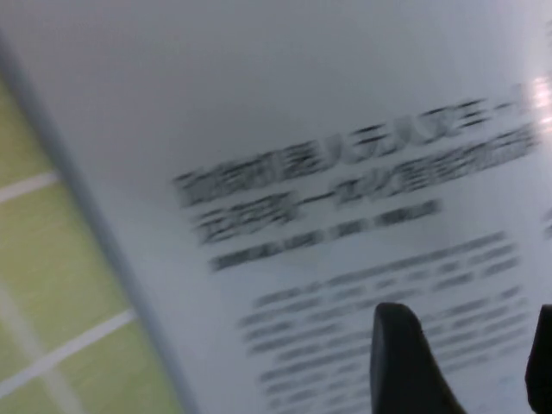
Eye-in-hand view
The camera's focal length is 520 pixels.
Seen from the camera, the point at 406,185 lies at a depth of 5.3 inches.
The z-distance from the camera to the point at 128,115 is 4.7 inches.
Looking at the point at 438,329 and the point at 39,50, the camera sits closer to the point at 39,50.
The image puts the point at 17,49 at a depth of 4.4 inches.
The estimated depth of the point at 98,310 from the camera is 5.0 inches.
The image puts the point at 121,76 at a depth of 4.6 inches.
